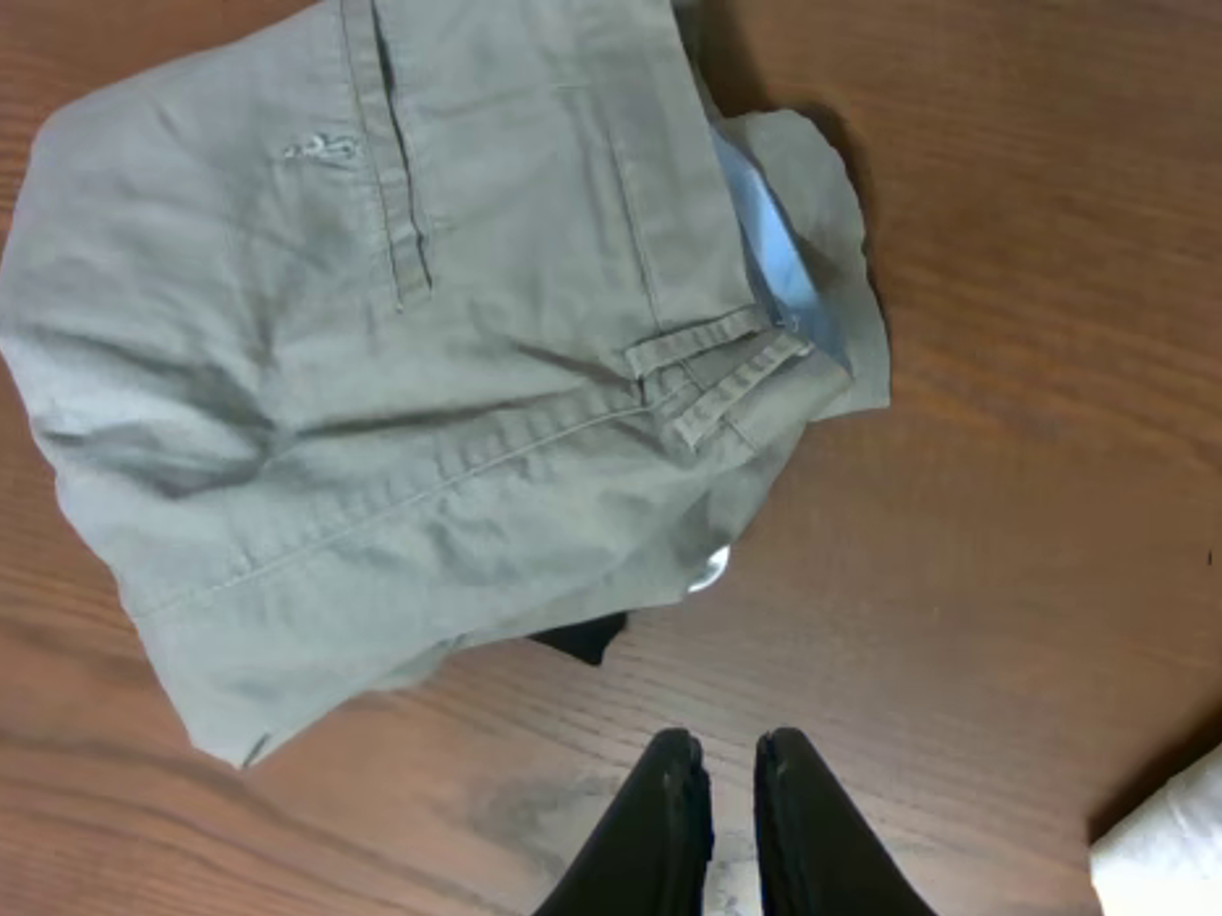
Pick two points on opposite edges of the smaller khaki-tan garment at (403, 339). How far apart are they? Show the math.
True size: about 28.6 cm
Edges: (59, 475), (840, 167)
Size in pixels = sqrt((840 - 59)^2 + (475 - 167)^2) = 840 px
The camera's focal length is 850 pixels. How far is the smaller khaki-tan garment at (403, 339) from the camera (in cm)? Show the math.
Depth = focal length * true size / size in pixels = 850 * 28.6 / 840 = 28.9 cm
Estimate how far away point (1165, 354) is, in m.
0.366
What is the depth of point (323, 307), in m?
0.277
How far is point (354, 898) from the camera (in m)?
0.389
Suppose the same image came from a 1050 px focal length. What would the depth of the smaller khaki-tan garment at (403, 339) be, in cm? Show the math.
Depth = focal length * true size / size in pixels = 1050 * 28.6 / 840 = 35.8 cm
